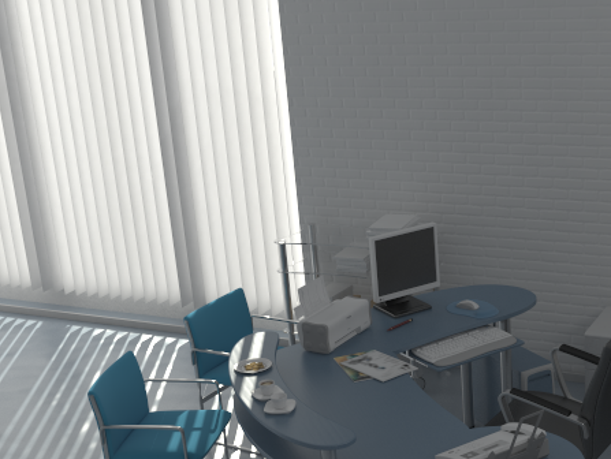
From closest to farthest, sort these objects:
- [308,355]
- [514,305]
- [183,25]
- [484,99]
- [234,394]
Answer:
[234,394]
[308,355]
[514,305]
[484,99]
[183,25]

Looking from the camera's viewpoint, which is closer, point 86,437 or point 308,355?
point 308,355

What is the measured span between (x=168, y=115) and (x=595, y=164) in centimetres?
284

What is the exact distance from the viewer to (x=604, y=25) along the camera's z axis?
6.16m

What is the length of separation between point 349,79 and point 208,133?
1.17 meters

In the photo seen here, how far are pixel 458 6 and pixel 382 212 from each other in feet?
4.23

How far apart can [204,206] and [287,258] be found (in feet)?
2.21

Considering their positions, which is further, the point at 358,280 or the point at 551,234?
the point at 358,280

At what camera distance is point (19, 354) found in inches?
315

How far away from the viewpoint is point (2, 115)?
8.40 m

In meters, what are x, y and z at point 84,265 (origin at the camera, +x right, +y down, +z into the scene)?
(-1.53, 0.25, 8.44)

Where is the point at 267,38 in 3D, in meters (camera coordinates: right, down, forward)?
(-0.22, -1.13, 7.32)

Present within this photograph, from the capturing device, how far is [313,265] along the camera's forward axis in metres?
7.06

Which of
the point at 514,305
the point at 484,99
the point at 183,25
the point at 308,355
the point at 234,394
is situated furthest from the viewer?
the point at 183,25

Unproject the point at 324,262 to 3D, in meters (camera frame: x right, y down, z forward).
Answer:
(0.11, 0.20, 7.09)

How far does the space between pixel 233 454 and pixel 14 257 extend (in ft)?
10.6

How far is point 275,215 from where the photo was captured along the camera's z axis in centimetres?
752

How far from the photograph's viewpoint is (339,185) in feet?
23.6

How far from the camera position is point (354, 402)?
4.97 metres

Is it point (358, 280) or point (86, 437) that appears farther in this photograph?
point (358, 280)

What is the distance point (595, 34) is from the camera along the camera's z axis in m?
6.20

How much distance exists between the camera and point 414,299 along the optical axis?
604 centimetres

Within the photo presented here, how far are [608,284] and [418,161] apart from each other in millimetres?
1267
